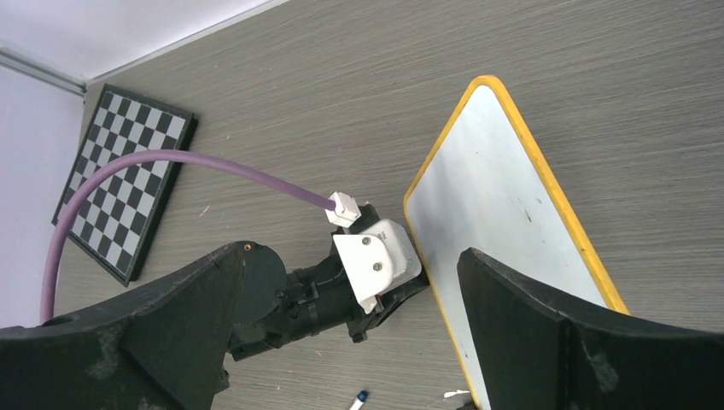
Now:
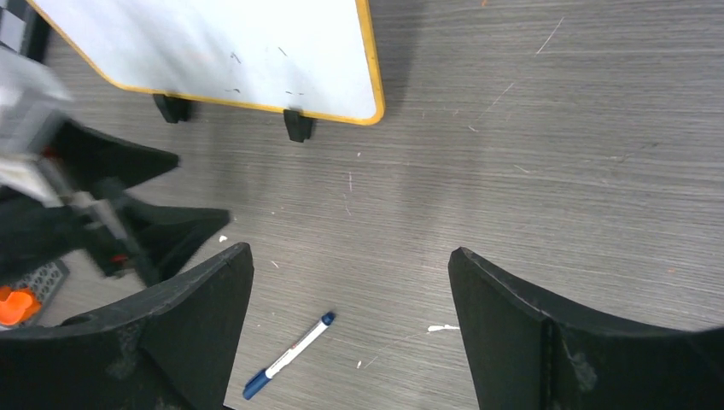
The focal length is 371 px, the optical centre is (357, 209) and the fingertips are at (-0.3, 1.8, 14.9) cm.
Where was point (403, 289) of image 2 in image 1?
[420, 363]
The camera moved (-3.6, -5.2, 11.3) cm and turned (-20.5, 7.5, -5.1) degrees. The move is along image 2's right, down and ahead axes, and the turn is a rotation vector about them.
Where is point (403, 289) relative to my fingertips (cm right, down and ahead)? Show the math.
Match in image 1: (420, 363)
Lens distortion: small
Corrected for the turn = (420, 363) rotated by (20.5, -7.5, 5.1) degrees = (360, 224)
Parallax in y = 224 - 289 = -65 px
Pixels from centre = 224 - 209 = 15 px
Depth = (focal length * move down - pixels from centre * move ahead) / parallax = (371 * (-5.2) - 15 * 11.3) / (-65) = (-1929.2 - 169.5) / (-65) = -2098.7 / (-65) = 32.3 cm
Right of the camera = (x - centre x) * depth / focal length = (403 - 357) * 32.3 / 371 = 4.0 cm
Down from the camera = (y - centre y) * depth / focal length = (289 - 209) * 32.3 / 371 = 7.0 cm
Offset = (right, down, depth) - fingertips = (4.0, 7.0, 32.3) - (-0.3, 1.8, 14.9) = (4.3, 5.2, 17.4) cm
Would closing now pinch that exact spot? no
